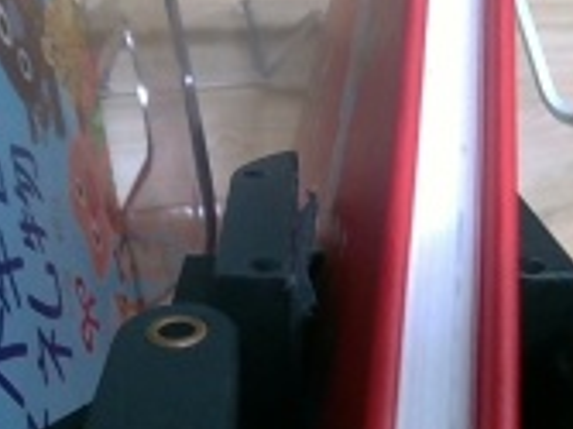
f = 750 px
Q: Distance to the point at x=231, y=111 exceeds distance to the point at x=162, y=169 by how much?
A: approx. 11.3 cm
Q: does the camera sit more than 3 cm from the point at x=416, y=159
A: yes
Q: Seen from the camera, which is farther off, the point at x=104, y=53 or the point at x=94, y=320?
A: the point at x=104, y=53
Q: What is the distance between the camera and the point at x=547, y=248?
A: approx. 8.1 cm
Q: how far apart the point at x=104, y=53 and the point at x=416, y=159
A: approx. 26.1 cm
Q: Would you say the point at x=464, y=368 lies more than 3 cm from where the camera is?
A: yes
